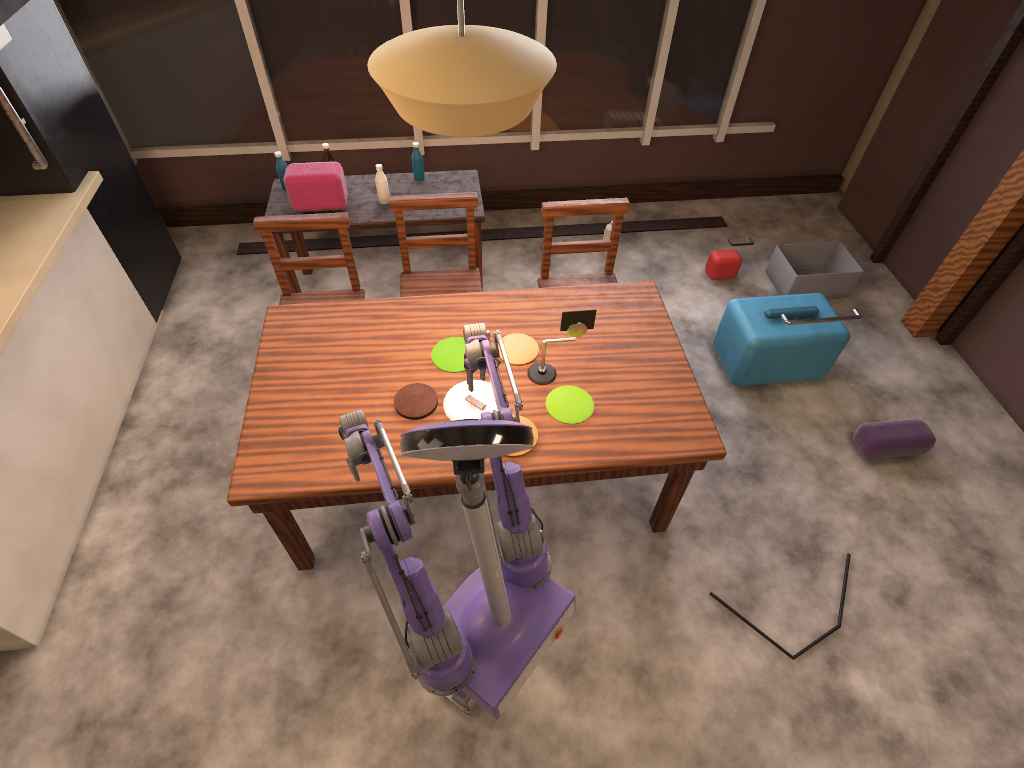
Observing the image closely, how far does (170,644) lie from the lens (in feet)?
7.95

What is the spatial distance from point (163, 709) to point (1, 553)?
855 mm

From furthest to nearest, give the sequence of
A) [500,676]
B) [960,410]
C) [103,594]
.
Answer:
[960,410] → [103,594] → [500,676]

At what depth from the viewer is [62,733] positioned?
221.4 centimetres

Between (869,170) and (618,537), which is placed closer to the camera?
(618,537)

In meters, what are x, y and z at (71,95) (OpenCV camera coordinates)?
(-2.171, -1.422, 2.922)

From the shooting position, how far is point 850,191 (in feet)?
14.50

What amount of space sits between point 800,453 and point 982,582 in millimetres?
914

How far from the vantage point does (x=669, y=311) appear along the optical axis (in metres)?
3.78

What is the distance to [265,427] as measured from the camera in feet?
7.32

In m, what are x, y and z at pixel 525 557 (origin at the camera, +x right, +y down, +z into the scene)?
(0.038, 0.493, 1.684)

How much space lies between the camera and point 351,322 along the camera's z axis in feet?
8.54

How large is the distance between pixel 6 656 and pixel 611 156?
4375 mm

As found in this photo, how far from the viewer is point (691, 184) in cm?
452.8

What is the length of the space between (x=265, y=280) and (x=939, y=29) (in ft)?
14.52

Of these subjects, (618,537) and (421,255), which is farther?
(421,255)

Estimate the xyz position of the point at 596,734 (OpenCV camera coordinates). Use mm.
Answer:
(320, 1329, 2248)

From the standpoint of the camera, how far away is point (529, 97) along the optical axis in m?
1.44

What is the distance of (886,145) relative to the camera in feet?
13.22

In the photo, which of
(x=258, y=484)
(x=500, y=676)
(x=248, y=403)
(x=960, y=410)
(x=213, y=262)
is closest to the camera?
(x=500, y=676)

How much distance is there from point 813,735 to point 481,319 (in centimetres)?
210.5

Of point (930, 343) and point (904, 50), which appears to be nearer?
point (930, 343)

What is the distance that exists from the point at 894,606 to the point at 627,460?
4.871ft
